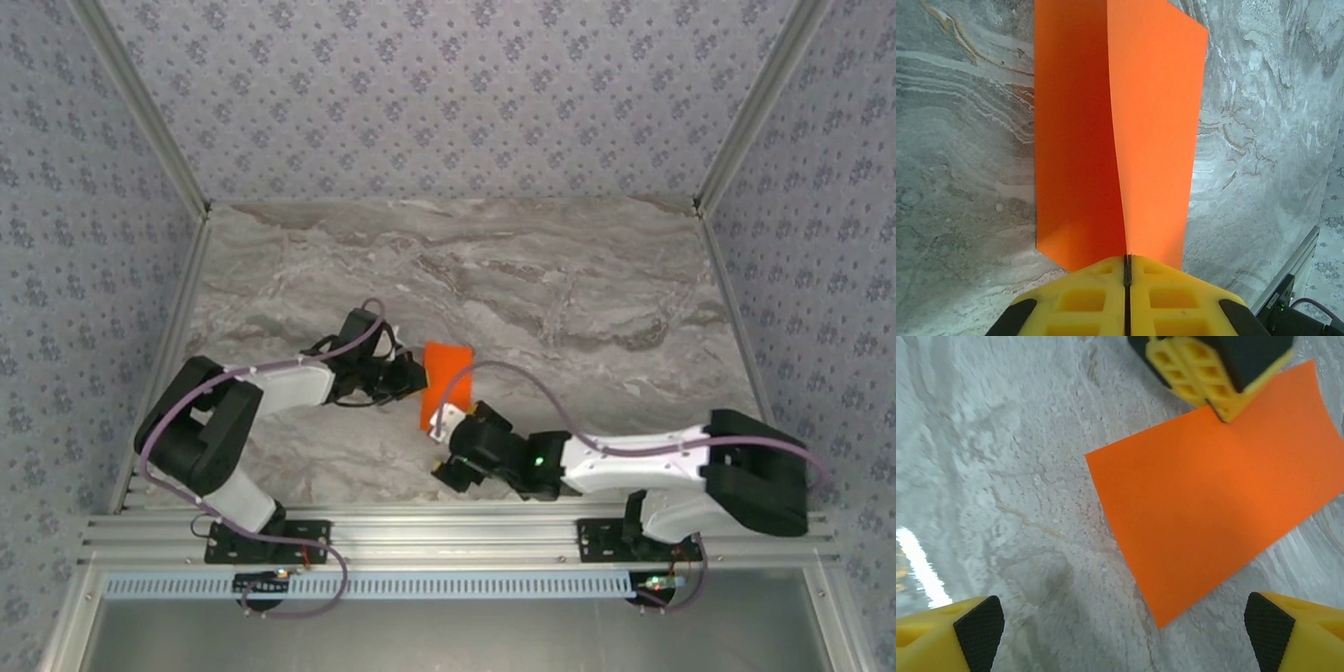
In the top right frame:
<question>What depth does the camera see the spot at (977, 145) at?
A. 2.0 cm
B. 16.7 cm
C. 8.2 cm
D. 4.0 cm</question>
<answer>C.</answer>
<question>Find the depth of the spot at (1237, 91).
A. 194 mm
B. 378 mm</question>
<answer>A.</answer>
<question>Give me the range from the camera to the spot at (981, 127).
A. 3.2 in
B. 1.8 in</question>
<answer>A.</answer>
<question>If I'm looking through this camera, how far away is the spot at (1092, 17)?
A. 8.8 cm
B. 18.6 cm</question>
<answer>A.</answer>
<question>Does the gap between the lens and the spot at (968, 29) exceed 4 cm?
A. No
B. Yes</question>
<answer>B.</answer>
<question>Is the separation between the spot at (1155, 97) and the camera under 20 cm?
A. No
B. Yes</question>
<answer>B.</answer>
